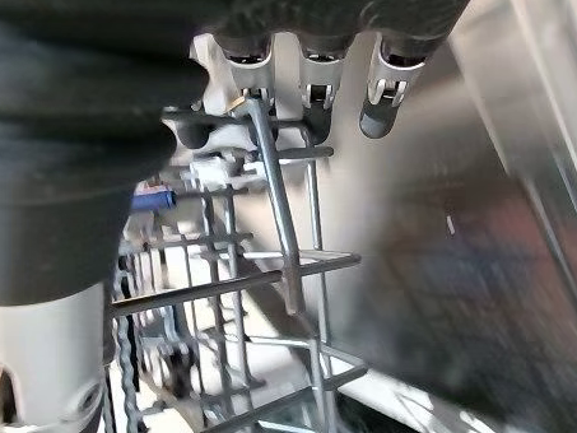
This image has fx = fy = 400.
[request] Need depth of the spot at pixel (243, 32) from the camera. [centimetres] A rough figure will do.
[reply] 7
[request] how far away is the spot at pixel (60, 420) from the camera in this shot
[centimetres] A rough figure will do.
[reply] 8
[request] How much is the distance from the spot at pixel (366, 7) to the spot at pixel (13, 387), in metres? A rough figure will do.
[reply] 0.10
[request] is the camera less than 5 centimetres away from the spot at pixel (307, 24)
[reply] No
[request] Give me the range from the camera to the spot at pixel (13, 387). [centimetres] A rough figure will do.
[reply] 7
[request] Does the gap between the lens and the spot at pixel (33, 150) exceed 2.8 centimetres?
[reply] Yes
